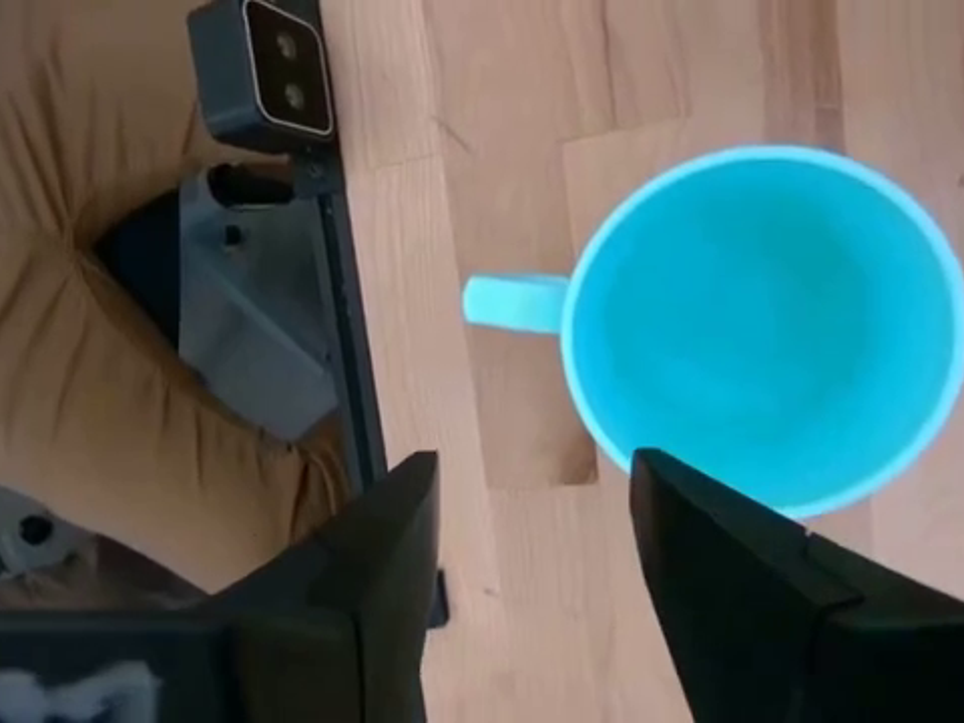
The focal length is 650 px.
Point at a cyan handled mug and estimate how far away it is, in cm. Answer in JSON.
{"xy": [760, 318], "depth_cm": 20.6}
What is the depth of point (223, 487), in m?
0.58
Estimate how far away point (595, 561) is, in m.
0.26
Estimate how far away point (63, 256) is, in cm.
62.1
